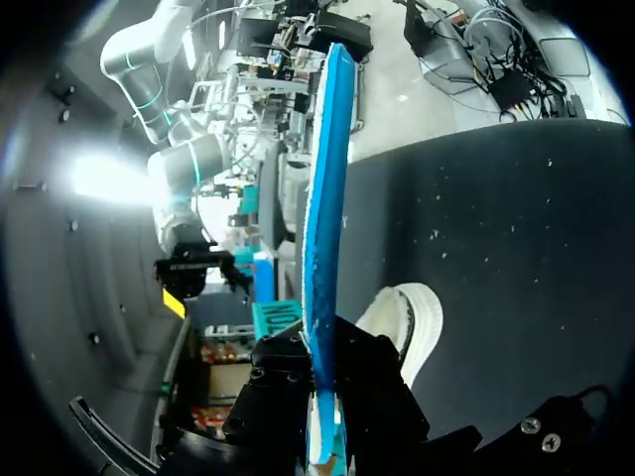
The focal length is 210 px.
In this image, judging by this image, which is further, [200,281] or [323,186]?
[200,281]

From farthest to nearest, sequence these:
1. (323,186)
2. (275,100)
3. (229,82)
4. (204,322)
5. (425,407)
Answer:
1. (275,100)
2. (204,322)
3. (229,82)
4. (425,407)
5. (323,186)

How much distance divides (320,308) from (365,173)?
0.291 m

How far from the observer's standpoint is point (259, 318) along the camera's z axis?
22.54 inches

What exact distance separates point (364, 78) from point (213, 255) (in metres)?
1.960

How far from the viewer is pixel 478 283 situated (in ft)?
0.487

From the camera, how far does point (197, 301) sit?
58.73 inches

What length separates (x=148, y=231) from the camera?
3.039 metres

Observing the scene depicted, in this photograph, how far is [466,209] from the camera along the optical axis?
160mm

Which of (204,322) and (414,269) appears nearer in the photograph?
(414,269)

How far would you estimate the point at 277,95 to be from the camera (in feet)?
10.149

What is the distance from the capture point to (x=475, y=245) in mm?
153

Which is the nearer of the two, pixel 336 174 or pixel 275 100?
pixel 336 174

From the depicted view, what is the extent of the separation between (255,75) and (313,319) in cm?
218.8

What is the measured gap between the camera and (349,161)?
180.2cm

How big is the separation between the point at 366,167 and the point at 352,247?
0.139 meters

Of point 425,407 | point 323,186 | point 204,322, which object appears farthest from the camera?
point 204,322

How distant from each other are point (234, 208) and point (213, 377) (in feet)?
12.282

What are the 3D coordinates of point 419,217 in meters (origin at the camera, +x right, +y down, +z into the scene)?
(0.108, -0.030, 0.220)

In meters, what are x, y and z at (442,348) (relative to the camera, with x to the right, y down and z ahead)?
(0.127, 0.113, 0.180)

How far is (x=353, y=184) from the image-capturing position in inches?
13.99

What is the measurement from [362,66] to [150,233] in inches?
174.36

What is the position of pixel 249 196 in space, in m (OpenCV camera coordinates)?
(-1.055, -0.669, 2.799)
